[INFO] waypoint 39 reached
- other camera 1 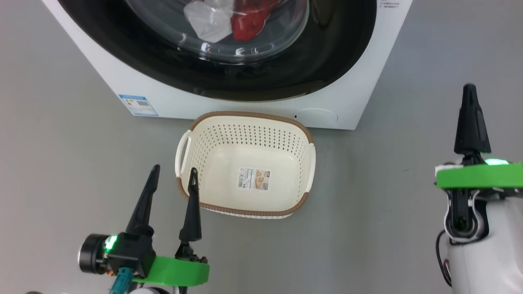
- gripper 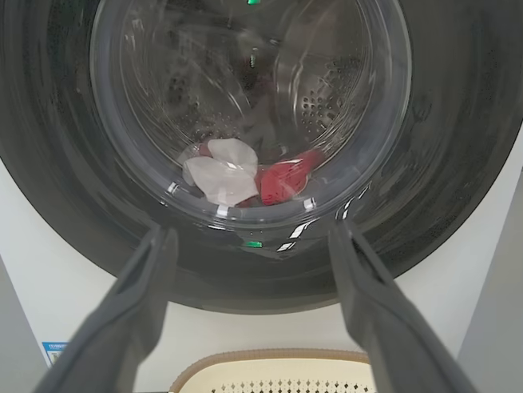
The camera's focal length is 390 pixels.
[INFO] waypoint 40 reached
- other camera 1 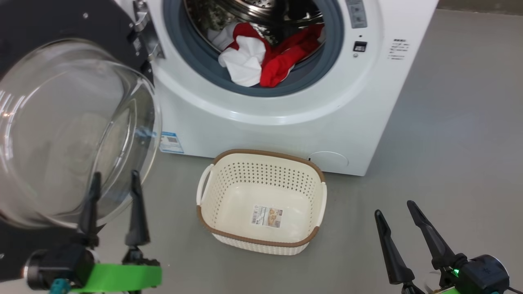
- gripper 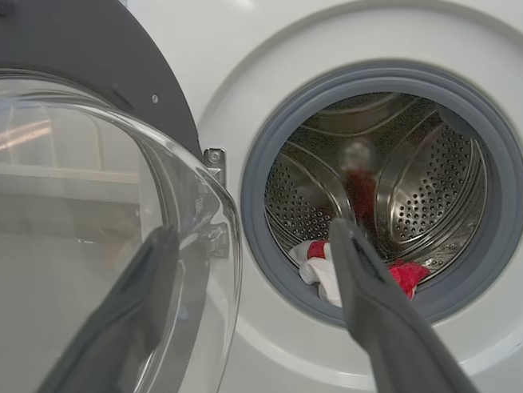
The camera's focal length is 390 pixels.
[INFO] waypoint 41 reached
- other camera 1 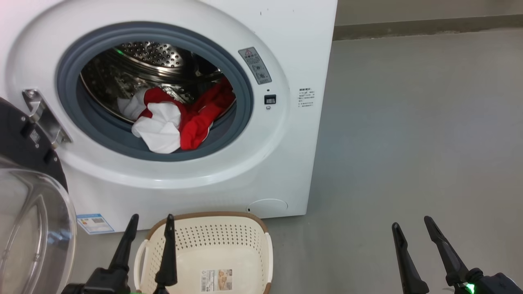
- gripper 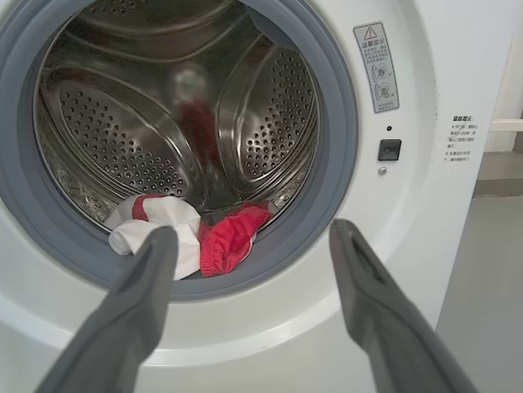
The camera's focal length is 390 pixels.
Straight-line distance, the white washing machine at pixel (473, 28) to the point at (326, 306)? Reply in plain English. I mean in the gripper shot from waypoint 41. Somewhere around 305 millimetres.
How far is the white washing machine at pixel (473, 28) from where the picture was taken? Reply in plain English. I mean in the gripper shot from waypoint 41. The white washing machine at pixel (473, 28) sits about 309 millimetres away.
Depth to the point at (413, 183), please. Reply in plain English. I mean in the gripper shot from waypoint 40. 759 millimetres from the camera.
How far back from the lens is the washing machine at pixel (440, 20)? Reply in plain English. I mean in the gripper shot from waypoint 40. Approximately 369 millimetres.
